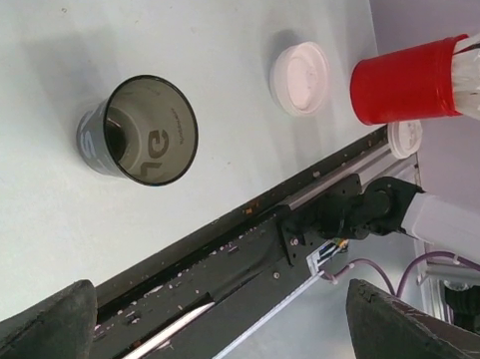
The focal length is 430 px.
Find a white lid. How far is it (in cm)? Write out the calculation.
Position in the image: (300, 69)
Opposite edges: (299, 44), (299, 115)
Apparent size = 115 - 44 = 71 px
True size ≈ 8.8 cm
Distance = focal length * true size / apparent size = 430 * 8.8 / 71 = 53.3 cm
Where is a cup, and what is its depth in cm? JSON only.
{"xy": [139, 129], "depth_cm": 42.5}
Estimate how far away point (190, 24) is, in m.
0.474
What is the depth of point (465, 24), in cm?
68.0
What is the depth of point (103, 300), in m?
0.433
